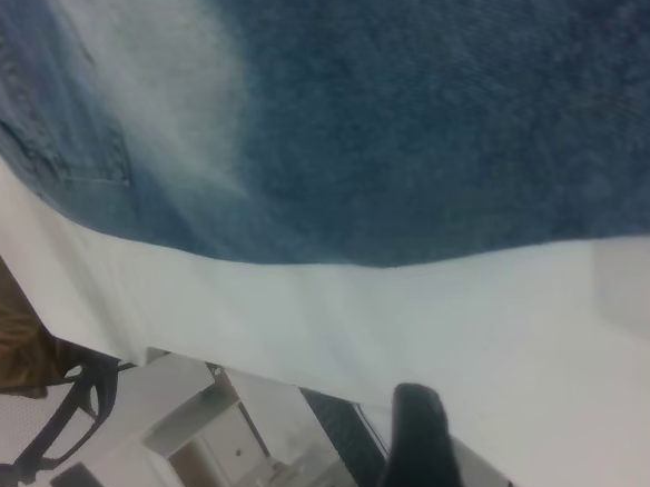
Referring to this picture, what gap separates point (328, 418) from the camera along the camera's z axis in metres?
1.07

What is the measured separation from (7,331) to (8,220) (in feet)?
3.23

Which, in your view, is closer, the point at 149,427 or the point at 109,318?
the point at 109,318

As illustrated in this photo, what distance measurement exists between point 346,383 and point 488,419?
70 mm

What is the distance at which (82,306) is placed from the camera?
575mm

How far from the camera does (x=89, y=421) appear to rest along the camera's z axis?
5.871ft

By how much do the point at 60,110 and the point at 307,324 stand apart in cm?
16.6

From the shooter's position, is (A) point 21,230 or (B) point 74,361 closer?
(A) point 21,230

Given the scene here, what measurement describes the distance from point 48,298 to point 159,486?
2234 mm

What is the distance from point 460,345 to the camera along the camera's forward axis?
0.22m

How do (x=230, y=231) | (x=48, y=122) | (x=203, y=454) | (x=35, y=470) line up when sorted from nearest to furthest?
(x=230, y=231), (x=48, y=122), (x=35, y=470), (x=203, y=454)

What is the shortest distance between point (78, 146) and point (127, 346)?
0.755 ft

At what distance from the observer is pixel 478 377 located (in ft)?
0.71

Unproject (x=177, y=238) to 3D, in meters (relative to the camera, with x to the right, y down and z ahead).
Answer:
(-0.066, -0.002, 0.302)

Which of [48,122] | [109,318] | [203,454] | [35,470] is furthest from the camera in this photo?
[203,454]

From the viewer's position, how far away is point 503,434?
0.22 metres

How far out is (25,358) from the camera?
1.58 metres

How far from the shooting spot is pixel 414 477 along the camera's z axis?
92 mm

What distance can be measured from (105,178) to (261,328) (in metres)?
0.11

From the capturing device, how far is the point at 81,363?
166.5cm

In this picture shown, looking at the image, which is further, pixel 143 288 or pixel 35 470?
pixel 35 470

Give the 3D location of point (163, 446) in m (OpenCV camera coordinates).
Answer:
(-0.592, 0.744, 2.475)

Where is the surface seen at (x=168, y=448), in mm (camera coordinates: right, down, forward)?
(-568, 747, 2459)
